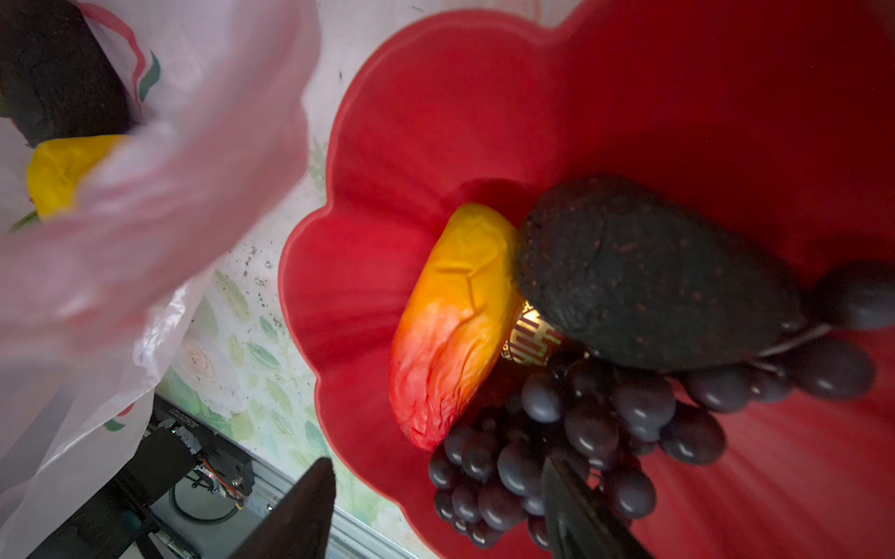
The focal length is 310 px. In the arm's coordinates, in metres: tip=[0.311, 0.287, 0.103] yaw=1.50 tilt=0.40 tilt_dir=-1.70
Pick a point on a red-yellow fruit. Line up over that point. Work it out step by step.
Red-yellow fruit: at (455, 329)
Where the gripper would land: (482, 378)
Error right in the picture ≈ -0.011 m
Error up in the picture ≈ 0.019 m
Picture right, in the arm's axes = (cos(yaw), sin(yaw)) = (cos(1.50), sin(1.50)) = (0.071, 0.997)
Picture up, in the arm's axes = (-sin(yaw), cos(yaw)) = (-0.997, 0.071)
Move = error right * picture right + error up * picture up = -0.011 * (0.071, 0.997) + 0.019 * (-0.997, 0.071) = (-0.020, -0.010) m
Goal = tip + move = (0.311, 0.287) + (-0.020, -0.010) = (0.291, 0.277) m
Length of the move = sqrt((-0.020)^2 + (-0.010)^2) = 0.022 m
Lined up before the move (within 0.02 m)? 0.022 >= 0.02, so no
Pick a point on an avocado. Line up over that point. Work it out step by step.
Avocado: at (643, 276)
Where the gripper would land: (482, 378)
Error right in the picture ≈ 0.044 m
Error up in the picture ≈ 0.054 m
Picture right, in the arm's axes = (cos(yaw), sin(yaw)) = (cos(1.50), sin(1.50)) = (0.071, 0.997)
Picture up, in the arm's axes = (-sin(yaw), cos(yaw)) = (-0.997, 0.071)
Move = error right * picture right + error up * picture up = 0.044 * (0.071, 0.997) + 0.054 * (-0.997, 0.071) = (-0.051, 0.048) m
Goal = tip + move = (0.311, 0.287) + (-0.051, 0.048) = (0.260, 0.335) m
Length of the move = sqrt((-0.051)^2 + 0.048^2) = 0.070 m
Lined up before the move (within 0.02 m)? 0.070 >= 0.02, so no
